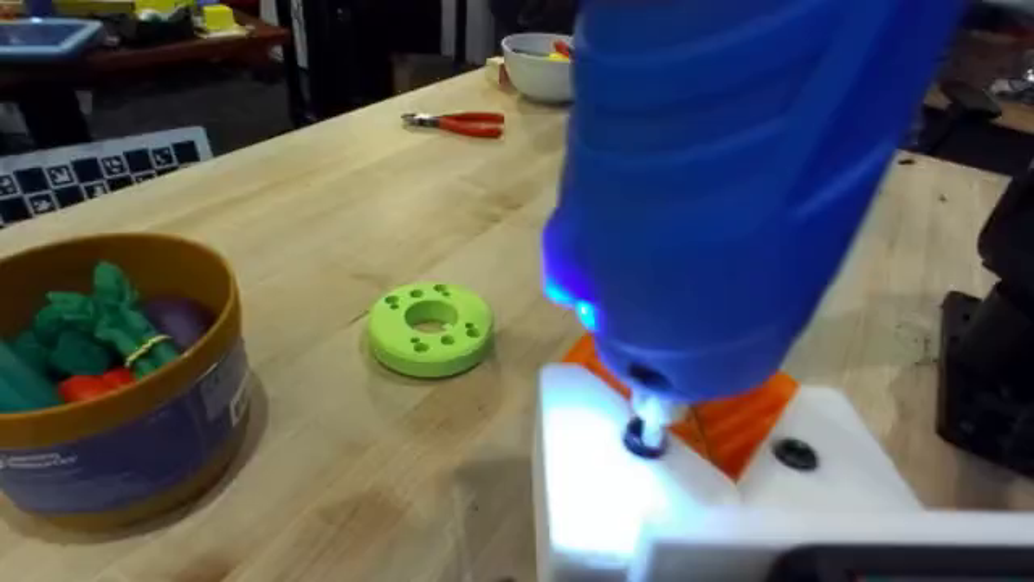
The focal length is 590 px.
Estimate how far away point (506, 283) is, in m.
0.489
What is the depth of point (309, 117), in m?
2.827
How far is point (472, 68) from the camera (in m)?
2.348
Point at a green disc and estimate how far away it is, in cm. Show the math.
Location: (428, 317)
Opposite edges: (369, 330), (491, 330)
Size in pixels = 491 - 369 = 122 px
True size ~ 8.4 cm
Depth = focal length * true size / size in pixels = 590 * 8.4 / 122 = 40.6 cm
